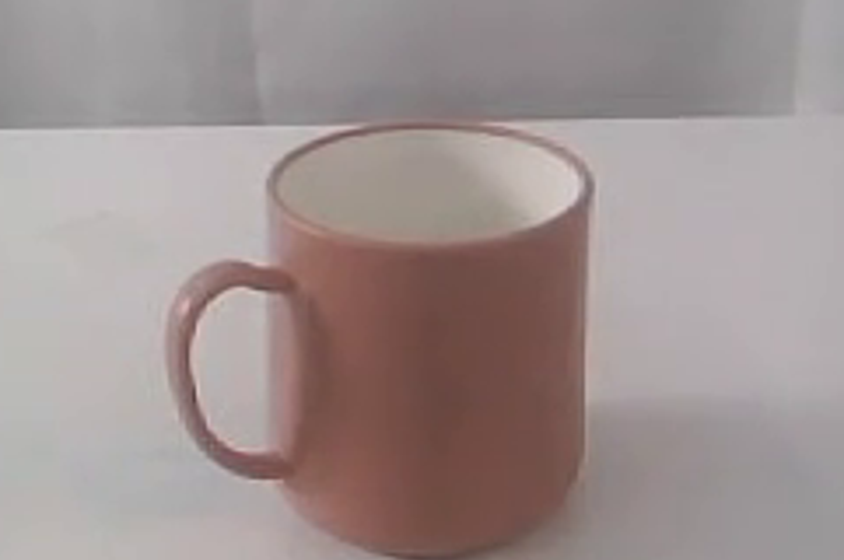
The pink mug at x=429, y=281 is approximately 4.1 inches in width.
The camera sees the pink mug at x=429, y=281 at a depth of 16.0 inches.
